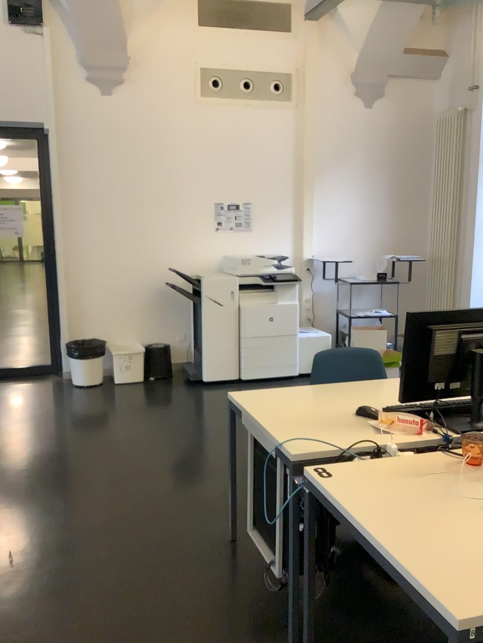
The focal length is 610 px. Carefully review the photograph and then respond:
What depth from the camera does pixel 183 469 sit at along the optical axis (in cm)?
374

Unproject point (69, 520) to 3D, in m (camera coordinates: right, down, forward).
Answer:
(-0.88, 1.02, 3.08)

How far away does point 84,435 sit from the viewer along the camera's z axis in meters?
4.29

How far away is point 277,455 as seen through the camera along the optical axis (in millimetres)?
2230

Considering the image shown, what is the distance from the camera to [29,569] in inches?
105

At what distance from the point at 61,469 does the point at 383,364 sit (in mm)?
2030

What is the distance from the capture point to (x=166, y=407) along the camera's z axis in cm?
495

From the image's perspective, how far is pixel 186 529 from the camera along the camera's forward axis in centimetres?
300

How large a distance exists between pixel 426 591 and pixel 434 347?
1.18m

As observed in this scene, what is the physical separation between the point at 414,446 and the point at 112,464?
2243mm

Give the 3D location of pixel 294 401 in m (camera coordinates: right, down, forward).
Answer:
(0.23, 0.35, 2.68)

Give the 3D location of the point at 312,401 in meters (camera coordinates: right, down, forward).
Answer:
(0.31, 0.35, 2.68)

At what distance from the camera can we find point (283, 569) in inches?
91.5

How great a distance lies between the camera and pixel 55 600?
8.01ft

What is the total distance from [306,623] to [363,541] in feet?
2.41

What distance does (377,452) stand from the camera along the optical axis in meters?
2.11
